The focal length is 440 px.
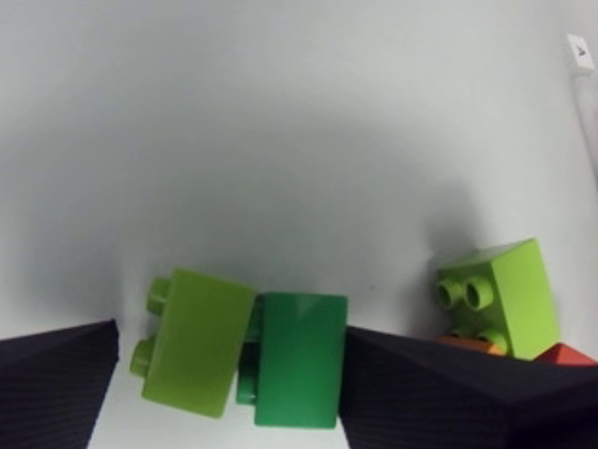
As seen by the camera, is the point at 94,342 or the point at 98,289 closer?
the point at 94,342

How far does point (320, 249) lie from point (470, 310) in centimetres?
4.9

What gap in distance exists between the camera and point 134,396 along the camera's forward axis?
114mm

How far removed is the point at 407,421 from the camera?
0.073 metres

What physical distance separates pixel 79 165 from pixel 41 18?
0.212 ft

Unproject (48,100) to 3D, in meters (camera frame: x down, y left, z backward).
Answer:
(-0.042, 0.082, -0.123)

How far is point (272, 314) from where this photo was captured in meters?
0.102

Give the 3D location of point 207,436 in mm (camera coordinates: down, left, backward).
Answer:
(63, 25, -116)

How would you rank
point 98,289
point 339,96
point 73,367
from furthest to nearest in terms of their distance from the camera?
1. point 339,96
2. point 98,289
3. point 73,367

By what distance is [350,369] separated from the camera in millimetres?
100

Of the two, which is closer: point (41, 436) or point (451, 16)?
point (41, 436)

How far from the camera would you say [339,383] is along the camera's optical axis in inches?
3.96

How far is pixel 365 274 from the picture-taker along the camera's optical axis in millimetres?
132

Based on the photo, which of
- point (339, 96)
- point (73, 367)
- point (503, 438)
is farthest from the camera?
point (339, 96)

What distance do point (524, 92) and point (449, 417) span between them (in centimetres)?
14.5

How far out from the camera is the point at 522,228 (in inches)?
5.75

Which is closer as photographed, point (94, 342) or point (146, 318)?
point (94, 342)

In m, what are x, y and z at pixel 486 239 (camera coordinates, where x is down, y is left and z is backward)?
(0.005, -0.066, -0.142)

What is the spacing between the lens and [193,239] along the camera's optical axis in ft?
0.409

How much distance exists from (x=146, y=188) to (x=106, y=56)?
0.050 metres

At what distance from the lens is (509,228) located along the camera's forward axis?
145mm

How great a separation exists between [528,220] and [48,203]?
166 millimetres

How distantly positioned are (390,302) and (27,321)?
0.369 feet
